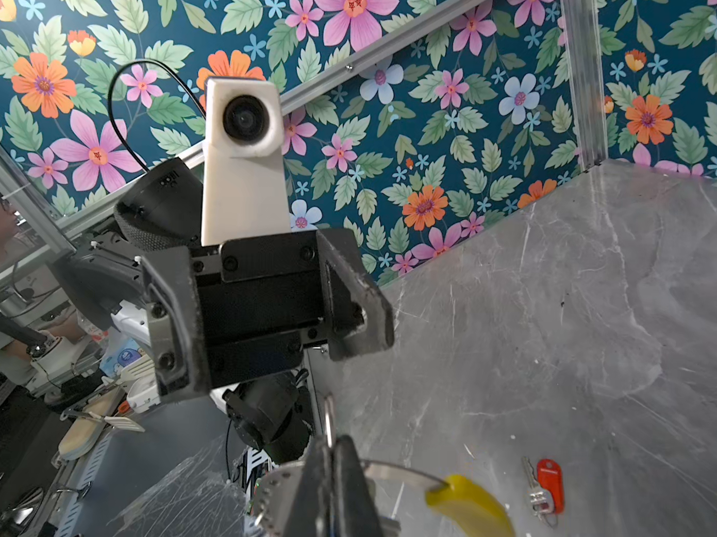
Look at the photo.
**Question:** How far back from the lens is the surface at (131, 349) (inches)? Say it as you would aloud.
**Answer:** Thirty inches

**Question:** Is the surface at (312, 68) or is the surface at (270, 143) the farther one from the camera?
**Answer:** The surface at (312, 68)

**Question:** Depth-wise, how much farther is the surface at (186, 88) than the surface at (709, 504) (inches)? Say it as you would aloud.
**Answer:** Nine inches

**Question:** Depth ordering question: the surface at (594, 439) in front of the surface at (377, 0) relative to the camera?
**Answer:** Yes

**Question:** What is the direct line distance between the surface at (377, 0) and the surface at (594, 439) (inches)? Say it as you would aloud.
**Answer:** Twenty-six inches

